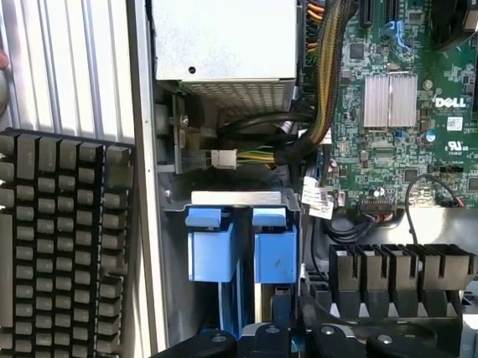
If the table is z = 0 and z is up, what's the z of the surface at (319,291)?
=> Its height is 0.090m.
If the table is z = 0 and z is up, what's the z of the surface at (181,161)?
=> It's 0.142m up.
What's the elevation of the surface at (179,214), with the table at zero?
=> It's 0.152m up.
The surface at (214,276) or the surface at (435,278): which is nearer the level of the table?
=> It's the surface at (435,278).
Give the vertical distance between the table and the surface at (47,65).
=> Its height is 0.000m.
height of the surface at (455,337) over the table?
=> Its height is 0.096m.
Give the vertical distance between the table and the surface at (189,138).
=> Its height is 0.129m.
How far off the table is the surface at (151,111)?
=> Its height is 0.167m.
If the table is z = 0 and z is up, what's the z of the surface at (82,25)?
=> Its height is 0.000m.
